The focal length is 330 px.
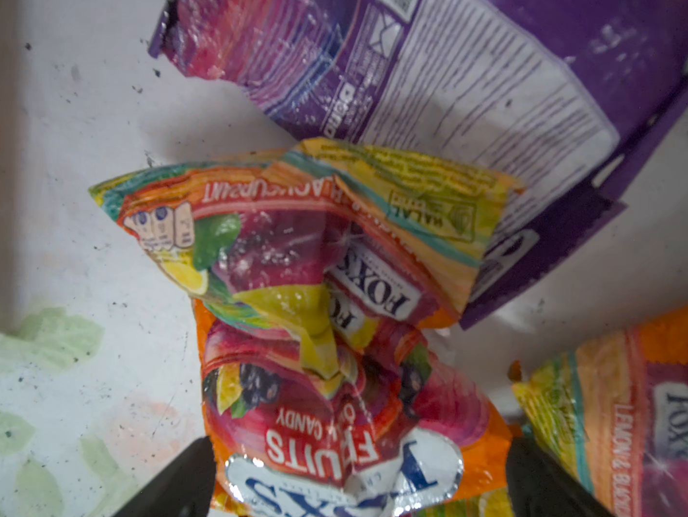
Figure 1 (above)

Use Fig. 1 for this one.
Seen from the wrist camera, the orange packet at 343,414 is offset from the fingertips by 0.4 centimetres left.
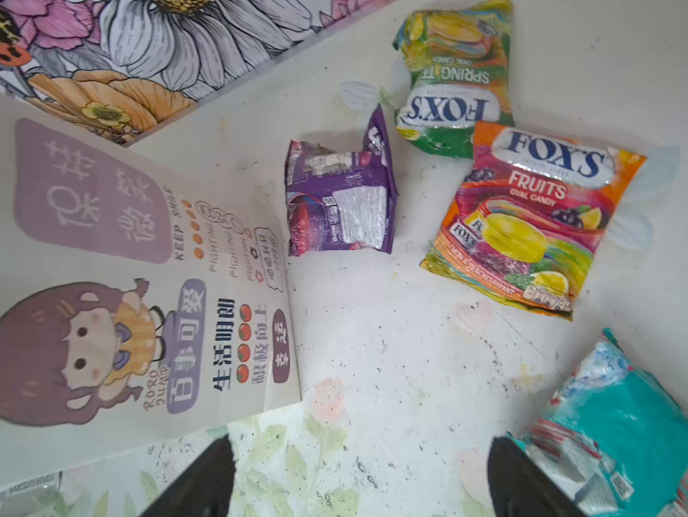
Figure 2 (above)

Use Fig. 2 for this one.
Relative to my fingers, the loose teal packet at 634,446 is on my right.
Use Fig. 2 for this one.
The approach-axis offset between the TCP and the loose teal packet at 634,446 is 7.3 centimetres.
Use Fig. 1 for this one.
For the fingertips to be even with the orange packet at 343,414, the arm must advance 0.8 centimetres.
